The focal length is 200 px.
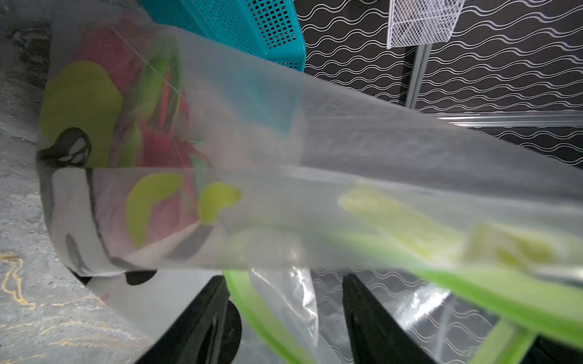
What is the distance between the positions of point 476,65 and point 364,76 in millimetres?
299

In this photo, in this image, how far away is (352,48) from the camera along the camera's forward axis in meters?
0.608

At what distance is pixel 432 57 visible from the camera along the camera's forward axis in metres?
0.577

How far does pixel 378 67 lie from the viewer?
0.656m

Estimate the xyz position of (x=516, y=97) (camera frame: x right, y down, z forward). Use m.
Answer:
(0.724, -0.221, 0.644)

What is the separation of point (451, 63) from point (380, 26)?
23.9cm

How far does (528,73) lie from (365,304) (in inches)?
34.03

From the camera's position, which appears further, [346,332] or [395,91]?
[395,91]

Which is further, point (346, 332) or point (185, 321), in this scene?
point (346, 332)

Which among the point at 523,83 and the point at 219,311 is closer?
the point at 219,311

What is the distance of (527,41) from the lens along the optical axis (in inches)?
19.41

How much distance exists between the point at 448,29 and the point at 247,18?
408 mm

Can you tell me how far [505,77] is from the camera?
589mm

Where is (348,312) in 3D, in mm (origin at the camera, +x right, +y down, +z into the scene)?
(26, 57, 89)

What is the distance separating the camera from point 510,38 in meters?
0.495

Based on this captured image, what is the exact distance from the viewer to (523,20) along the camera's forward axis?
45.8 cm

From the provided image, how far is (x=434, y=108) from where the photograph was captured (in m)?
0.753
